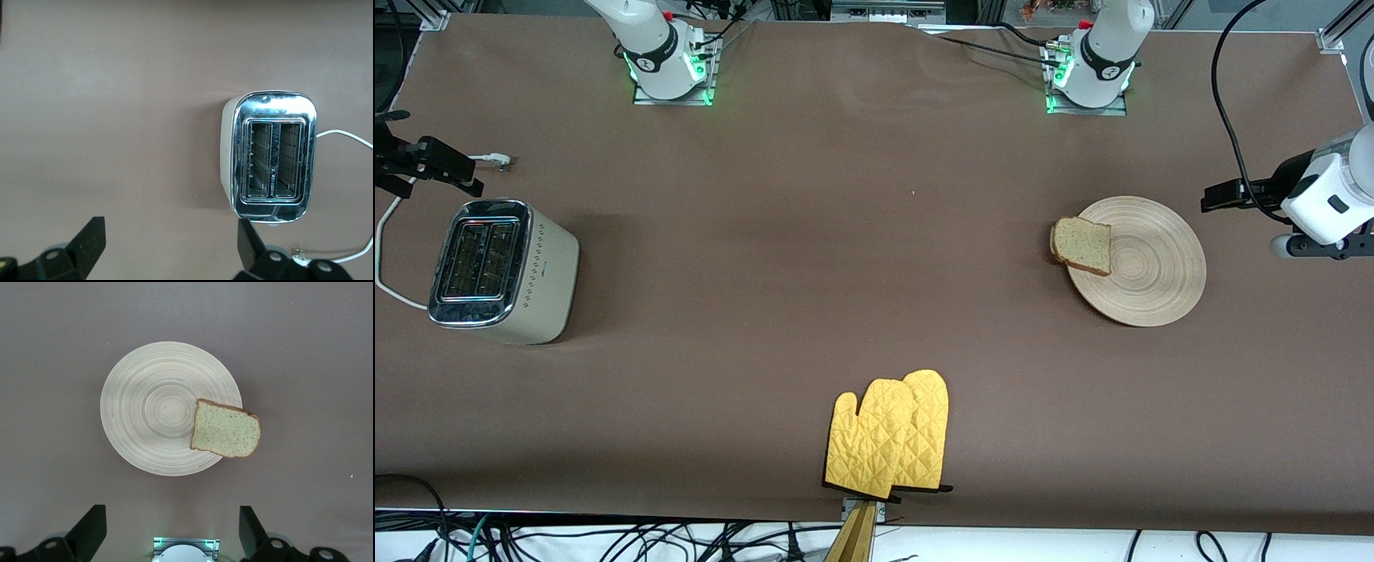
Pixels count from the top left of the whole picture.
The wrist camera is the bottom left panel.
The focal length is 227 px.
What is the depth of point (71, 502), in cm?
60.9
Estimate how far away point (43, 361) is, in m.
0.47
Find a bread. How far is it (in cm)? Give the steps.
Pixel: (227, 431)
Opposite edges: (195, 423), (259, 439)
Span in the image = √((259 - 195)² + (439 - 423)²) = 66 px
True span ≈ 13.9 cm
Distance from the camera = focal length · true span / span in the image = 227 · 13.9 / 66 = 47.8 cm
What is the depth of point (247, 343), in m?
0.46
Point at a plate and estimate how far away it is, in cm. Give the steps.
Pixel: (154, 411)
Opposite edges: (143, 470), (192, 345)
Span in the image = √((192 - 143)² + (470 - 345)²) = 134 px
True span ≈ 29.9 cm
Distance from the camera = focal length · true span / span in the image = 227 · 29.9 / 134 = 50.7 cm
